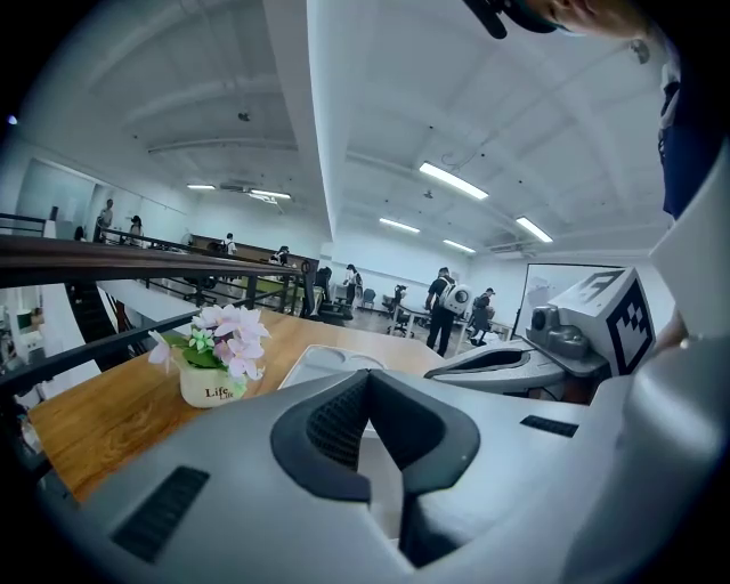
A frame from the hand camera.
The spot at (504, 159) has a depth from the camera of 7 ft.
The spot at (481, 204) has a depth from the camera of 11 ft.
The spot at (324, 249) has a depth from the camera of 17 ft.
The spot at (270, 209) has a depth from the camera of 16 ft.
